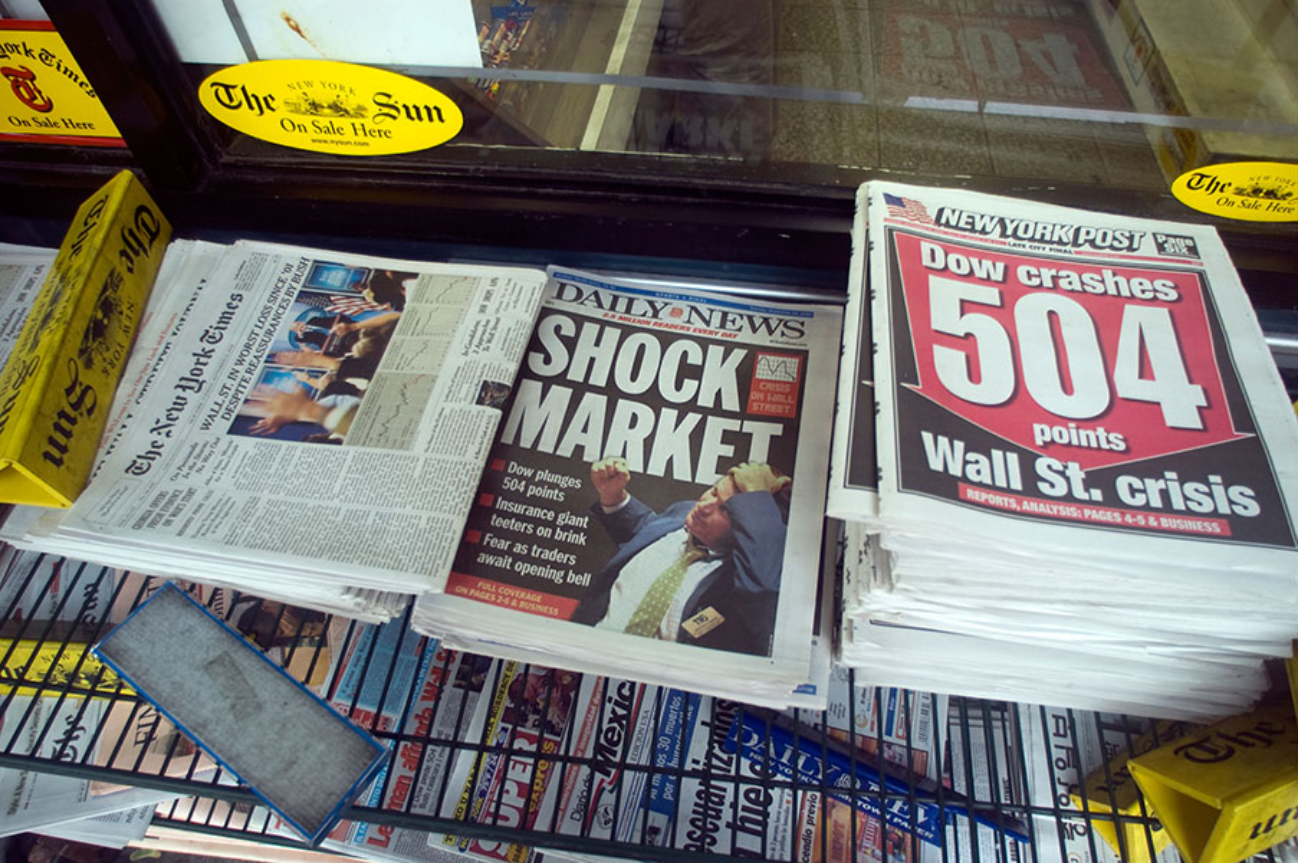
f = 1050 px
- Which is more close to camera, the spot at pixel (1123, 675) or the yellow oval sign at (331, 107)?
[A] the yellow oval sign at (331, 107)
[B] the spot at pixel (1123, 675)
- B
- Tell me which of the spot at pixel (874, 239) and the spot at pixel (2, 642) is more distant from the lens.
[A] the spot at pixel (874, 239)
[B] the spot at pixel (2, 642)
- B
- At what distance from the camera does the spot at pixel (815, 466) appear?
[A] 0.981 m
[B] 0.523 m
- A
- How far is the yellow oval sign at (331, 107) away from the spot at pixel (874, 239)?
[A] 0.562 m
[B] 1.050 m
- A
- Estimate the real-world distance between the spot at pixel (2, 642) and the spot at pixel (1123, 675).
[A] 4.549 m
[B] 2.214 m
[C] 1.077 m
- C
